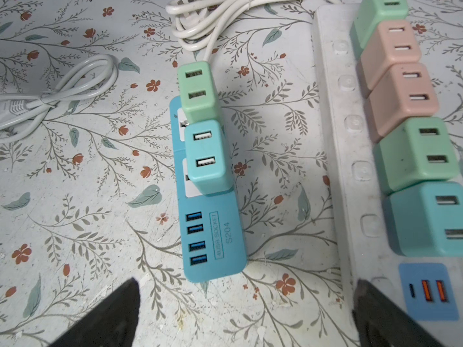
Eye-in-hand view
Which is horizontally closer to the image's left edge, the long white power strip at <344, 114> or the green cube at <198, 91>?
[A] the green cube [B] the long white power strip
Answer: A
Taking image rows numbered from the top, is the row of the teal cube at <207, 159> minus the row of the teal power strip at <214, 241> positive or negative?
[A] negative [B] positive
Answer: A
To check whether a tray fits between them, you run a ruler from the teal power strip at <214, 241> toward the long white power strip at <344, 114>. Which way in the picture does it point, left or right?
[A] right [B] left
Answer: A
